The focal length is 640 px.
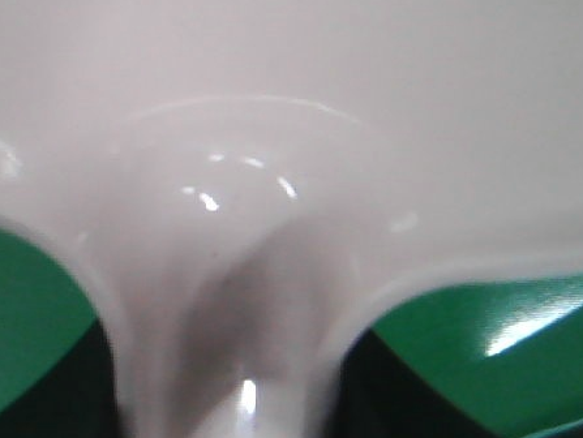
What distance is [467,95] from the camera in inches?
4.70

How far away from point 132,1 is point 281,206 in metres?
0.05

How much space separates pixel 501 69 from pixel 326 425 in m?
0.07

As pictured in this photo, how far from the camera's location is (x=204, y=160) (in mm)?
118

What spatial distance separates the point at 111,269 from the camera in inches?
4.91

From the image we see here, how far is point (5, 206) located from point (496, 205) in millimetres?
103

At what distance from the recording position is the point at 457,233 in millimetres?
124

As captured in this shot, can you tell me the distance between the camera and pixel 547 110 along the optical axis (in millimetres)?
119

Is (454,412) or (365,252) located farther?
(365,252)

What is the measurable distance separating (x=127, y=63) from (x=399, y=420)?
0.08 metres

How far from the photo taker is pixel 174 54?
12.0 cm

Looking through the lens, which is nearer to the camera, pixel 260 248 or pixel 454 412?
pixel 454 412

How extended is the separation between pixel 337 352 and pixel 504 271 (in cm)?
8.2

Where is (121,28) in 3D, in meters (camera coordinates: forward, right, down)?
(0.117, -0.032, -0.036)

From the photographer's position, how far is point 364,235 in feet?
0.39

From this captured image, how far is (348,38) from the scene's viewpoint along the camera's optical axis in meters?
0.12

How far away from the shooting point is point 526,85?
11.9 centimetres

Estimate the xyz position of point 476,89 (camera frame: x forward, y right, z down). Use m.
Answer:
(0.119, 0.033, -0.024)

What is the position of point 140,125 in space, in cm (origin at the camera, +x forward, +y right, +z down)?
(12.0, -2.9, -1.8)

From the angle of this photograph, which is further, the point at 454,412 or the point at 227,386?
the point at 227,386

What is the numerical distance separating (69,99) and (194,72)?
0.079 ft
